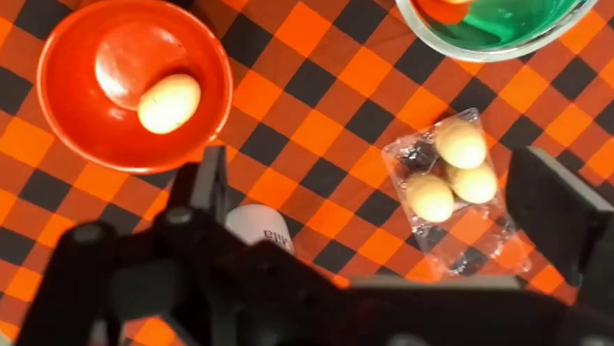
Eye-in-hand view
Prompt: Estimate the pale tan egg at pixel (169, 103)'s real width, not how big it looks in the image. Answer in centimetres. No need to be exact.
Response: ~4 cm.

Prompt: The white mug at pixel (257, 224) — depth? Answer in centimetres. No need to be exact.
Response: ~54 cm.

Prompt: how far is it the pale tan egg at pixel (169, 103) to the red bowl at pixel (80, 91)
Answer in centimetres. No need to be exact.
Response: ~9 cm.

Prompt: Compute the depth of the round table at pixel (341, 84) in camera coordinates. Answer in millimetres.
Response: ~521 mm.

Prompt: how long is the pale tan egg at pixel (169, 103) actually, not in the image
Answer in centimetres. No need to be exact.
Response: ~6 cm.

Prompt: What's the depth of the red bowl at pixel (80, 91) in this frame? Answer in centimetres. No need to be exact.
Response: ~48 cm.

